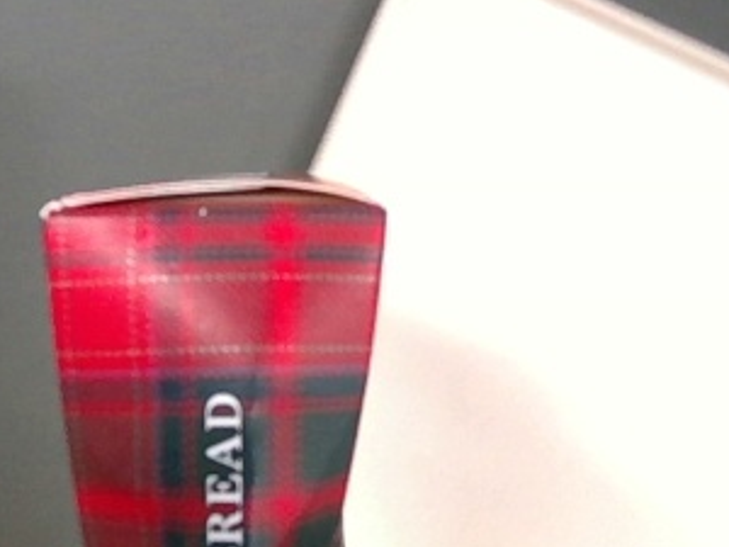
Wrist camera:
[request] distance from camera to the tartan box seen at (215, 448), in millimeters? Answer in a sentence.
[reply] The tartan box seen at (215, 448) is at a depth of 100 millimeters.
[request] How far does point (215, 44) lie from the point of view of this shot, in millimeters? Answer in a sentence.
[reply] In this image, the depth of point (215, 44) is roughly 364 millimeters.
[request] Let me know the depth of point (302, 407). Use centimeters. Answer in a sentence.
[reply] Relative to the camera, point (302, 407) sits at a depth of 10 centimeters.
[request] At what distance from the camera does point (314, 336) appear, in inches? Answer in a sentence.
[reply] From the viewpoint of this photo, point (314, 336) is 4 inches away.
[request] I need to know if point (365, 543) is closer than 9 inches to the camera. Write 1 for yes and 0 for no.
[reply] 0
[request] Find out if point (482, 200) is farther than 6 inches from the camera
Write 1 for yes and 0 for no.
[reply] 1
